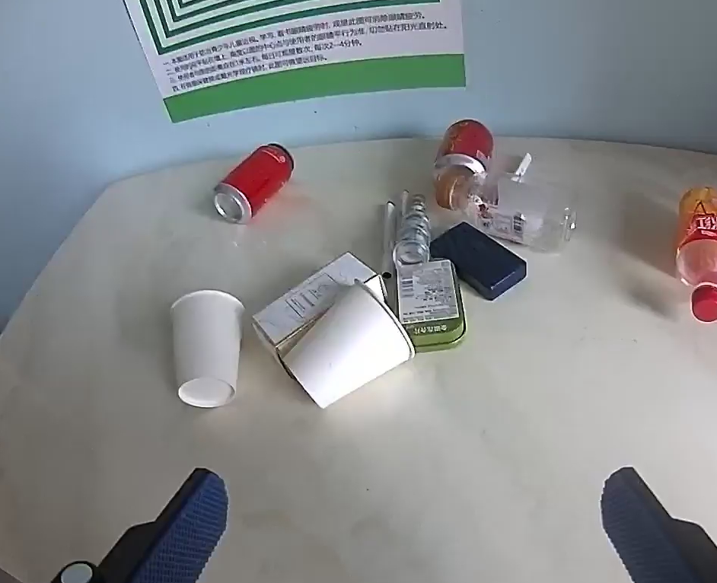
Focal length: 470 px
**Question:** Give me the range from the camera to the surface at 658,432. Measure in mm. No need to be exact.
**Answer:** About 330 mm.

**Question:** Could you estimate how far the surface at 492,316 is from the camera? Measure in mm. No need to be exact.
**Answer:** About 452 mm.

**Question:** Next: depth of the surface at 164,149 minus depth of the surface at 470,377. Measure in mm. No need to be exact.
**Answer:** About 358 mm.

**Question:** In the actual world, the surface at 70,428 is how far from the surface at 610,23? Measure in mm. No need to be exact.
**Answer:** About 819 mm.

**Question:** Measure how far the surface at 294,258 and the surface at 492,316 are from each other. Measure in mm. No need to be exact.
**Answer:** About 247 mm.

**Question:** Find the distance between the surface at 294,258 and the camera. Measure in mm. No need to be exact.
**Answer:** About 569 mm.

